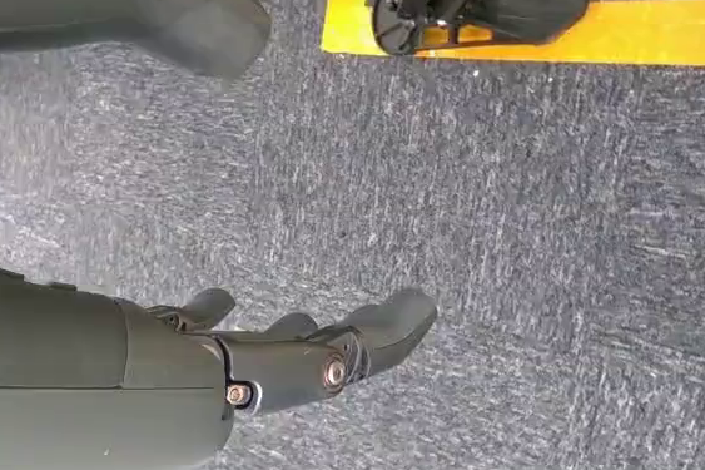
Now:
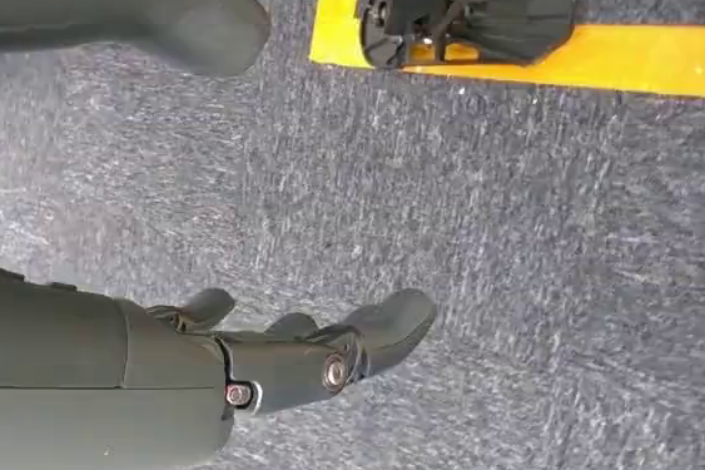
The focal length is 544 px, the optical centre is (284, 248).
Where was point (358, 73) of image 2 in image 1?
[370, 60]
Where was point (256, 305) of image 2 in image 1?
[270, 298]
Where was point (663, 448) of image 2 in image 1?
[693, 425]
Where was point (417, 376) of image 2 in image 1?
[437, 363]
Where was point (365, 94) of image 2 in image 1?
[377, 81]
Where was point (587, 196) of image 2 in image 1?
[607, 172]
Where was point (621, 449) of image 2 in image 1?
[650, 428]
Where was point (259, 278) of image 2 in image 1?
[274, 271]
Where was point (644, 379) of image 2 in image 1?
[671, 355]
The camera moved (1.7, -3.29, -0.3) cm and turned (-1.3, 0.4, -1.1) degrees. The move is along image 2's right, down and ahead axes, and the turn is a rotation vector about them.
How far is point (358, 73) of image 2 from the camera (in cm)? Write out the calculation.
Same point in image 1: (370, 60)
Lens distortion: small
Without the rotation = (370, 60) rotated by (1.3, -0.4, 1.1) degrees = (371, 48)
Parallax in y = 48 − 73 = -25 px
Pixels from centre = 48 − 248 = -200 px
Depth = (focal length × move down − pixels from centre × move ahead) ÷ parallax = (544 × (-3.29) − (-200) × (-0.3)) ÷ (-25) = (-1789.76 − 60) ÷ (-25) = -1849.76 ÷ (-25) = 74.0 cm
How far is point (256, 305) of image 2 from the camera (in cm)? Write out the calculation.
Same point in image 1: (270, 298)
Lens distortion: small
Without the rotation = (270, 298) rotated by (1.3, -0.4, 1.1) degrees = (265, 285)
Parallax in y = 285 − 305 = -20 px
Pixels from centre = 285 − 248 = 37 px
Depth = (focal length × move down − pixels from centre × move ahead) ÷ parallax = (544 × (-3.29) − 37 × (-0.3)) ÷ (-20) = (-1789.76 − (-11.1)) ÷ (-20) = -1778.66 ÷ (-20) = 88.9 cm
